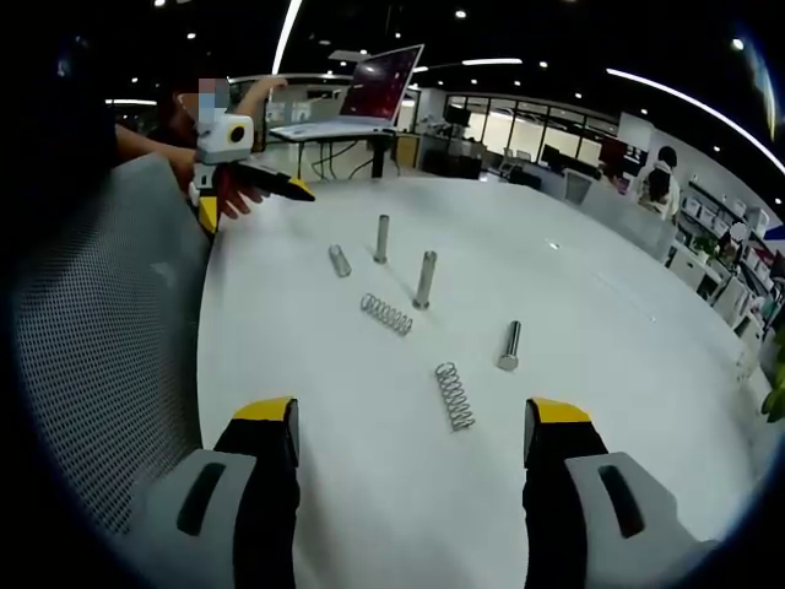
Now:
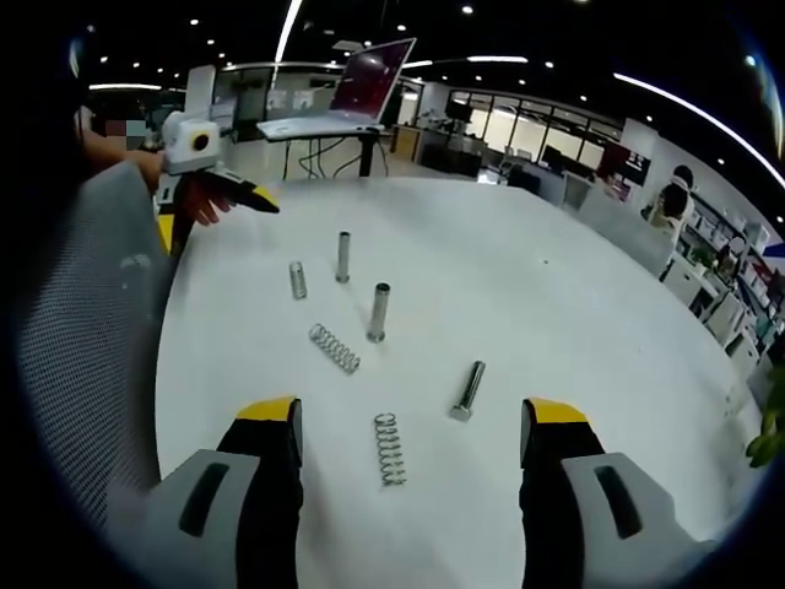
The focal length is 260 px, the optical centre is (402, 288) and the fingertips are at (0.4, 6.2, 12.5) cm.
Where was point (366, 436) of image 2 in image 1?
[426, 389]
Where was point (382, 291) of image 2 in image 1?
[428, 260]
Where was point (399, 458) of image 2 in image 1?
[464, 403]
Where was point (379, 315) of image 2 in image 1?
[425, 284]
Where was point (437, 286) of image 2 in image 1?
[466, 264]
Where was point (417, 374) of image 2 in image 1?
[464, 334]
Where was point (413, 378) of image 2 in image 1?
[461, 337]
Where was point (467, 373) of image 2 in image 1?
[507, 331]
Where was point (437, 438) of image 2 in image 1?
[491, 385]
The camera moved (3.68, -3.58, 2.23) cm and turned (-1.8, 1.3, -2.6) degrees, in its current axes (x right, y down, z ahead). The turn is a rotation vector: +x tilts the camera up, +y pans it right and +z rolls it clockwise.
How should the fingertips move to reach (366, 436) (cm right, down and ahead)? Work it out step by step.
In image 1: (426, 389)
Lens distortion: too large to triangulate
Depth ≈ 16.0 cm
Right of the camera ≈ -2.5 cm
Down from the camera ≈ 10.4 cm
From the fingertips = (right, down, depth) − fingertips = (-2.5, 10.4, 16.0) − (0.4, 6.2, 12.5) = (-2.9, 4.2, 3.5) cm
If I closed now, would that point be between the fingertips? no
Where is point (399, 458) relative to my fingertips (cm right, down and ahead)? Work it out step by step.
In image 1: (464, 403)
Lens distortion: too large to triangulate
Depth ≈ 14.9 cm
Right of the camera ≈ -0.2 cm
Down from the camera ≈ 11.6 cm
From the fingertips = (right, down, depth) − fingertips = (-0.2, 11.6, 14.9) − (0.4, 6.2, 12.5) = (-0.6, 5.4, 2.4) cm
If I closed now, would that point be between the fingertips? no
